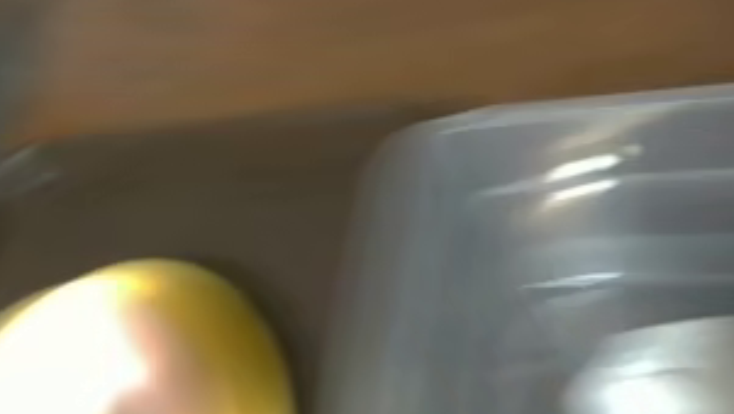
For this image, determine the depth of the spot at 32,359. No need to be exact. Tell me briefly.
The spot at 32,359 appears at a camera distance of 27 cm.

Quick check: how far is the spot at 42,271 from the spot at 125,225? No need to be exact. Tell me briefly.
The distance separating the spot at 42,271 and the spot at 125,225 is roughly 5 cm.

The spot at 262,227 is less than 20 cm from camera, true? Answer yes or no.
no

